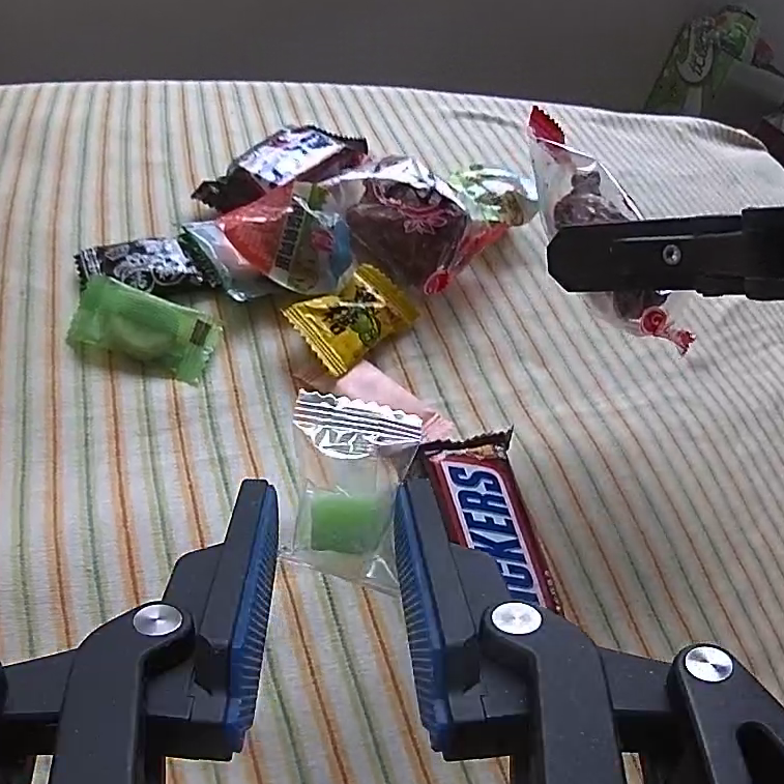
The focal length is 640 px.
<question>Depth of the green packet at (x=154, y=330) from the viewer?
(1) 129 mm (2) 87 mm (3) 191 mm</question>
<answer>(3)</answer>
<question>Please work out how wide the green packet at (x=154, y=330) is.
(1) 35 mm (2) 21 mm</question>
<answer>(2)</answer>
